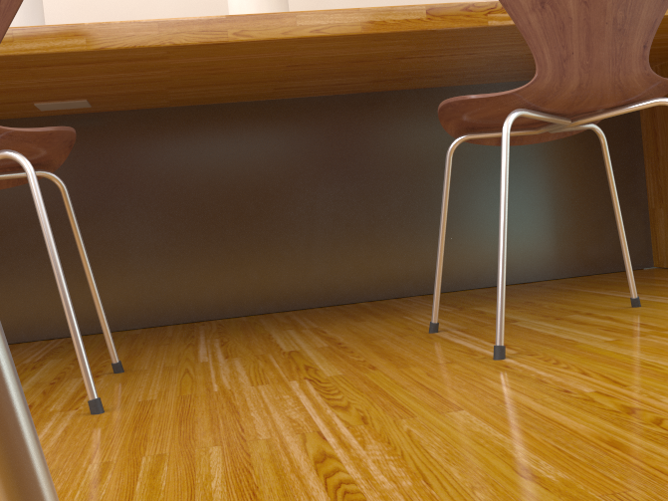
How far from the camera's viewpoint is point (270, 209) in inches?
91.5

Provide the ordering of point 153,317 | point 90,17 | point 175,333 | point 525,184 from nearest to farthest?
point 175,333 → point 153,317 → point 525,184 → point 90,17

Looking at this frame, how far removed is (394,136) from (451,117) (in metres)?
0.88

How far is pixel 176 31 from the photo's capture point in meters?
1.57

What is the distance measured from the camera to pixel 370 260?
2.37 m

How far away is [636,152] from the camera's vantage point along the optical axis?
97.8 inches

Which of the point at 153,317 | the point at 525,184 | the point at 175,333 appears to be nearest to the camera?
the point at 175,333

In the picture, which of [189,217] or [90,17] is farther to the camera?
[90,17]

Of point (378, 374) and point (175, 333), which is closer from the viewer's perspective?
point (378, 374)

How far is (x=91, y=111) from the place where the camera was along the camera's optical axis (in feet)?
7.29

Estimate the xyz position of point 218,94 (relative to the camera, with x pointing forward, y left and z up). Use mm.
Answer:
(2150, 280, 379)

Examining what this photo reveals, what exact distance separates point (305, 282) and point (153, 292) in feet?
1.28

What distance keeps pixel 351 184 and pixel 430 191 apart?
0.22 meters

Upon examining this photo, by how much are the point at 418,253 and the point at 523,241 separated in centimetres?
30

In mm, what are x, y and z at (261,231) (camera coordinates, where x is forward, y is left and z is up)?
(2322, 190, 50)

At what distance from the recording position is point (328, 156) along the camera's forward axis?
92.4 inches

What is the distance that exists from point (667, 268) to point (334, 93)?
105 centimetres

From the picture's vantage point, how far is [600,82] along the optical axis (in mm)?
1327

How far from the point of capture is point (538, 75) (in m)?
1.31

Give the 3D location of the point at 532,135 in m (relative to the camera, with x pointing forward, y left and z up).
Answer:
(1.63, -0.37, 0.21)

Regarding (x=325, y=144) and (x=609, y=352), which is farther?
(x=325, y=144)

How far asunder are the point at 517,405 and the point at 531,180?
156cm

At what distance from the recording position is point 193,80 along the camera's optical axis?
193cm
